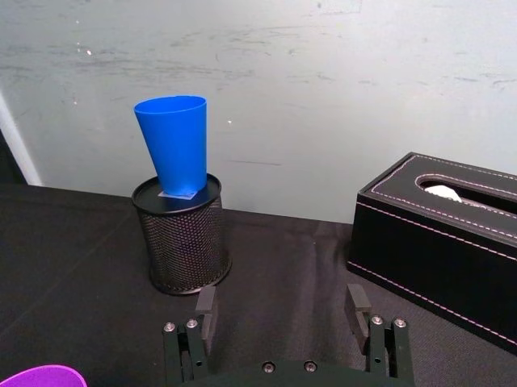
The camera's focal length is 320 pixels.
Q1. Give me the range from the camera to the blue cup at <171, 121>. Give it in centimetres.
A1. around 25.5 cm

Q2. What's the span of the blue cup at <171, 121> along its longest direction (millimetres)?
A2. around 92 mm

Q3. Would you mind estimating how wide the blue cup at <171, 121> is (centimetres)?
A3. around 5.0 cm

